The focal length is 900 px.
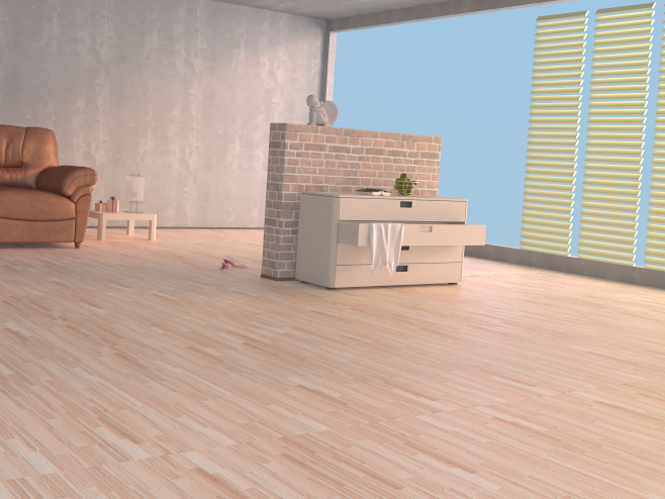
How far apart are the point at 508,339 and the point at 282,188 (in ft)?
6.92

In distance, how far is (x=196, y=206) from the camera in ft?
31.8

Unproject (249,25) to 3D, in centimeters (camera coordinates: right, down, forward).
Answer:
(-92, -248, 980)

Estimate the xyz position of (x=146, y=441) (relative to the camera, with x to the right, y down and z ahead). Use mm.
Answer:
(-526, 541, 2547)

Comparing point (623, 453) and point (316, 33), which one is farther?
point (316, 33)

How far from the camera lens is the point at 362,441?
268cm

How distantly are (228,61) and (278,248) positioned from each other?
4308 millimetres

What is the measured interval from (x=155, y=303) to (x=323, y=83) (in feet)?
20.1

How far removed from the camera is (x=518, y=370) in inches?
149

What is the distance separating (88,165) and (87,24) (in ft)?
4.55

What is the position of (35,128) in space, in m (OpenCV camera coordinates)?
(-2.56, -1.04, 7.65)

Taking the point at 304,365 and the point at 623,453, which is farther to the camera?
the point at 304,365

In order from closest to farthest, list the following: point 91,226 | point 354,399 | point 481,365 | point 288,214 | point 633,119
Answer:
point 354,399, point 481,365, point 288,214, point 633,119, point 91,226

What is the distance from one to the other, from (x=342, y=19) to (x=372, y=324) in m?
6.31

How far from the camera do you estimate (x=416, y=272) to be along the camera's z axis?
6.14 m

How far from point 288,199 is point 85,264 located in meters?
1.52

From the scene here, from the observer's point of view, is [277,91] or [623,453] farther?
[277,91]

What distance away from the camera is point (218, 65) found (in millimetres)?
9638

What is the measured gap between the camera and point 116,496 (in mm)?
2139

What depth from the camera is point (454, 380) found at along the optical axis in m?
3.53

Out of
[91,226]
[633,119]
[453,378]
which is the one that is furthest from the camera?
[91,226]

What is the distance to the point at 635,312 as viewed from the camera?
5620 millimetres

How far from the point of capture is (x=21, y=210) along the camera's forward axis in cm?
682
